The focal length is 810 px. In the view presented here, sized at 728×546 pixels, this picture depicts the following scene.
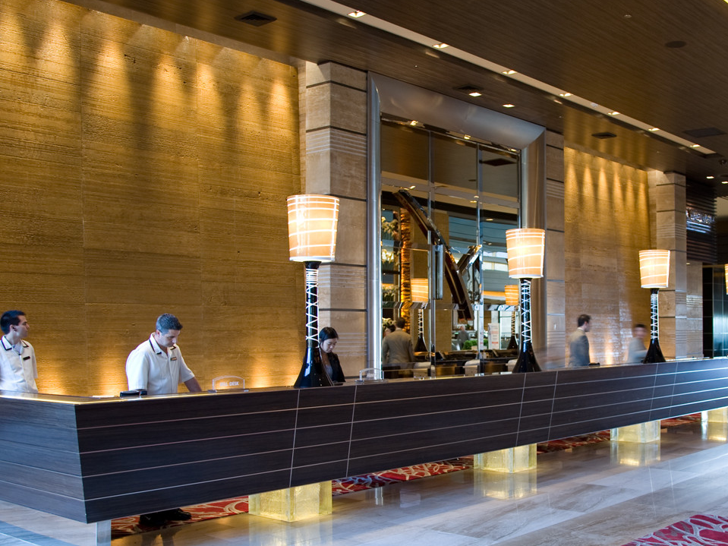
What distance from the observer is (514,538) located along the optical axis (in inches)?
197

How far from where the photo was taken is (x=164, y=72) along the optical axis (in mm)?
8848

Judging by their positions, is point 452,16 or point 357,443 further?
point 452,16

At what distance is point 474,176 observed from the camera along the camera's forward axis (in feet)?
37.0

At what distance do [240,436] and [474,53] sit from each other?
550 cm

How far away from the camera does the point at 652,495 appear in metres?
6.30

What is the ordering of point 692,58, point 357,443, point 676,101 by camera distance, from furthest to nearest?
1. point 676,101
2. point 692,58
3. point 357,443

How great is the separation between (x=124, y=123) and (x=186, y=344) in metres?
2.39

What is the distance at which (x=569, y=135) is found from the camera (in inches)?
499

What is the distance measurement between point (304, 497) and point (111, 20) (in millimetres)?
5431

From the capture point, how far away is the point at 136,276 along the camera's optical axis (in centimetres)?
846

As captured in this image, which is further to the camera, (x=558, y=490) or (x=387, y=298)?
(x=387, y=298)

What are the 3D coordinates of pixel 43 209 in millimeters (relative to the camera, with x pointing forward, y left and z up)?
(7798, 3002, 590)

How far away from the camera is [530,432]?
7207mm

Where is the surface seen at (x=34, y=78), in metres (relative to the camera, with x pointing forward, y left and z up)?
(7.81, 3.09, 1.82)

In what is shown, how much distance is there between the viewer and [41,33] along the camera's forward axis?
788cm

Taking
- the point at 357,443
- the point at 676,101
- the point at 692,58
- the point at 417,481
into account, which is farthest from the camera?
the point at 676,101

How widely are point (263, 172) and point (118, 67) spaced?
201cm

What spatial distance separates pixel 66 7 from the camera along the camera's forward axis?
26.6ft

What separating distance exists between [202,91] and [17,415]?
545 cm

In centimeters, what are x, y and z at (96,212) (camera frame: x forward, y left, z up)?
(819, 264, 60)

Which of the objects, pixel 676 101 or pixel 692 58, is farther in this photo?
pixel 676 101

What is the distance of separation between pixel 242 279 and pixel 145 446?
5.06 meters
